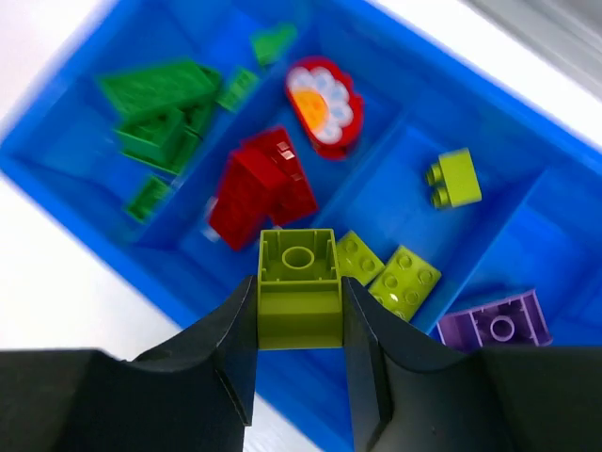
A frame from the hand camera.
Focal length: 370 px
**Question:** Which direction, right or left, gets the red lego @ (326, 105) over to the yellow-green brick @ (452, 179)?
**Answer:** right

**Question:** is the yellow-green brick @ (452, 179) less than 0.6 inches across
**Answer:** no

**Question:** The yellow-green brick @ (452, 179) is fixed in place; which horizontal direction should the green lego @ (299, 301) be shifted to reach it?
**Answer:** right

